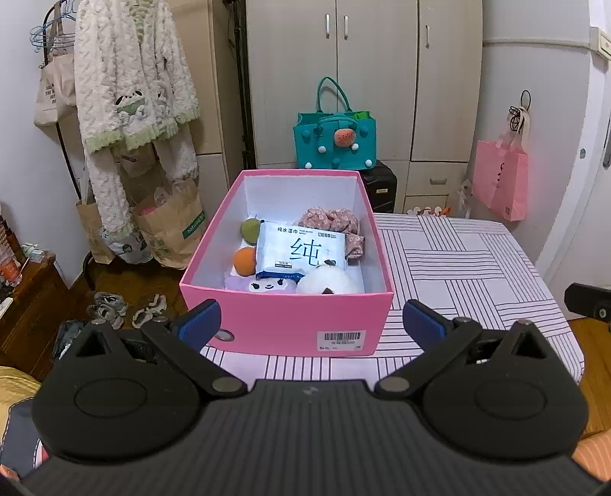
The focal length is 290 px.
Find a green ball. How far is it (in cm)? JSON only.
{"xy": [251, 226], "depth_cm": 47.4}
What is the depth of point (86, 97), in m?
0.572
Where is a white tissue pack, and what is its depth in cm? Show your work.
Position in the image: (289, 252)
Edge pixels: (256, 249), (344, 256)
Size in the image = √((344 - 256)² + (256 - 249)²) = 88 px
Physical size ≈ 12.0 cm
Distance from the camera = focal length · physical size / size in the image = 290 · 12.0 / 88 = 39.5 cm
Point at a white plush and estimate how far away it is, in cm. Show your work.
Position in the image: (332, 277)
Edge pixels: (301, 279), (352, 279)
Size in the image = 352 - 301 = 51 px
Physical size ≈ 5.8 cm
Distance from the camera = focal length · physical size / size in the image = 290 · 5.8 / 51 = 33.0 cm
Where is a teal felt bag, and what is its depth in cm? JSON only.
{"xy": [340, 140], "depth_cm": 95.3}
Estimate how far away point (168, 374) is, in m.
0.060
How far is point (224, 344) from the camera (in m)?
0.303
